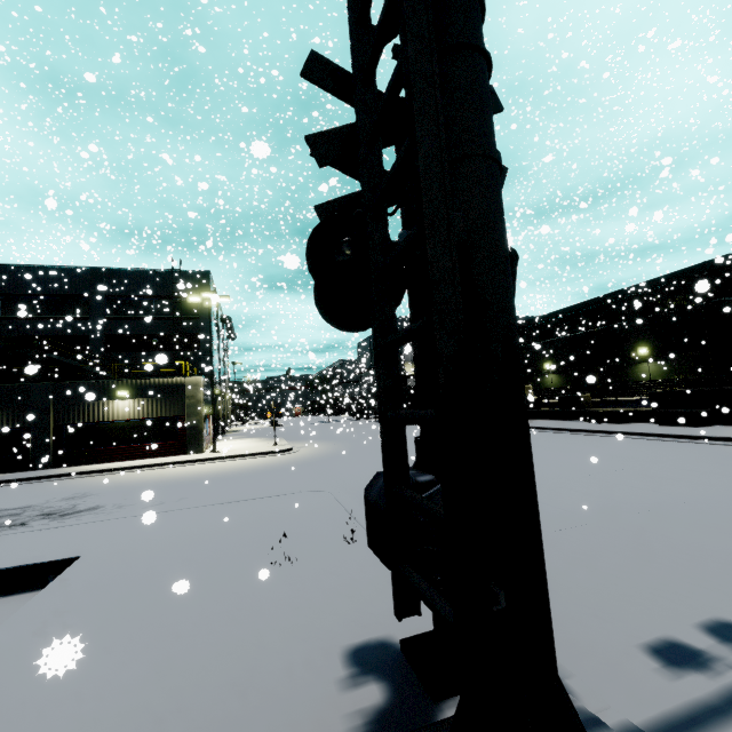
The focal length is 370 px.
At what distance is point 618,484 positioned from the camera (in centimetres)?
973

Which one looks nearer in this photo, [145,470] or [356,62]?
[356,62]

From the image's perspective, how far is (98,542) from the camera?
7.35 metres

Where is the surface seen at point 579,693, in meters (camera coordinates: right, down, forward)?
(1.80, 2.76, 3.08)

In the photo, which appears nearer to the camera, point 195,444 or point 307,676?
point 307,676

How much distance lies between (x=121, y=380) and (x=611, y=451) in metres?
26.1

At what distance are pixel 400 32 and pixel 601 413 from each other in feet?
84.6

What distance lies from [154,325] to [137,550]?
92.9 feet

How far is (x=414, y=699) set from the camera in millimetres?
2918

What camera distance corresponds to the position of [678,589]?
465 centimetres

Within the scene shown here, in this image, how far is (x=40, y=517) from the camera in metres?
10.9

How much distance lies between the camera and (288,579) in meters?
5.13

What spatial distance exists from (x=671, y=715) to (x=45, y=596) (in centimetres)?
736

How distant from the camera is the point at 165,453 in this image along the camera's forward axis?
896 inches

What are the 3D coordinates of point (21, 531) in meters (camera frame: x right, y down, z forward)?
(-7.99, 3.83, 8.48)

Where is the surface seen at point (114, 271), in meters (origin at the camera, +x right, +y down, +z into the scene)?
(-20.75, -7.80, 30.25)

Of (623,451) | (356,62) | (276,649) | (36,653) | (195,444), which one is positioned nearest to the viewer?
(356,62)

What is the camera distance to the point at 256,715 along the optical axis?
2879mm

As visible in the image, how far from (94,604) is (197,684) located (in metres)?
2.66

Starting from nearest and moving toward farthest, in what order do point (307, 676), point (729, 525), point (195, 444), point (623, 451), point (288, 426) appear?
point (307, 676)
point (729, 525)
point (623, 451)
point (195, 444)
point (288, 426)

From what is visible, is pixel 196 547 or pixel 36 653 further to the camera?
pixel 196 547

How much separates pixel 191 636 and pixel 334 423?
47.9m

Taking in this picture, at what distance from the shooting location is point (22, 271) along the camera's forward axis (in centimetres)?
2836
